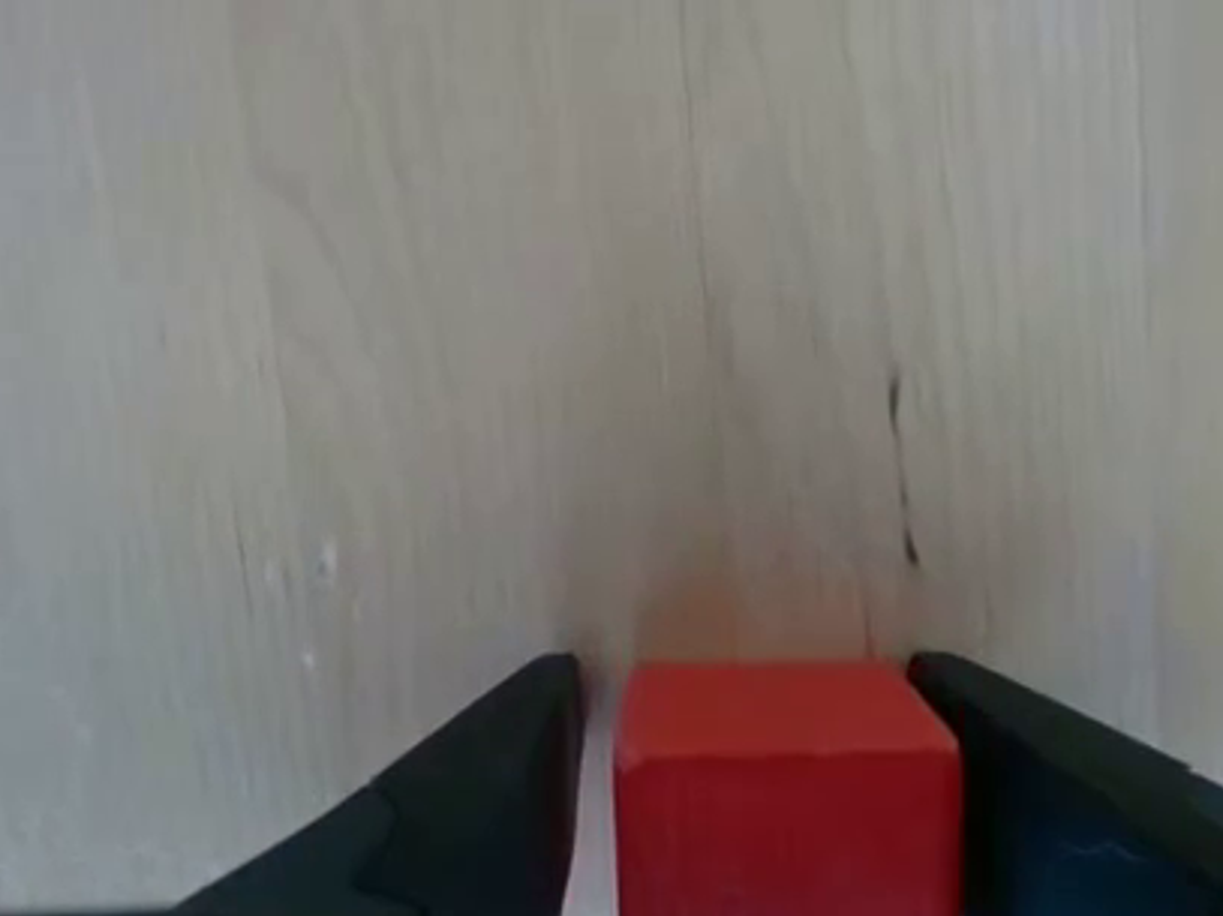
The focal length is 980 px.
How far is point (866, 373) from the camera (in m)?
0.100
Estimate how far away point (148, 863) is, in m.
0.110
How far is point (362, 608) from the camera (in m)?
0.105
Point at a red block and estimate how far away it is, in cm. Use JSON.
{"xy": [785, 761], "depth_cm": 7.8}
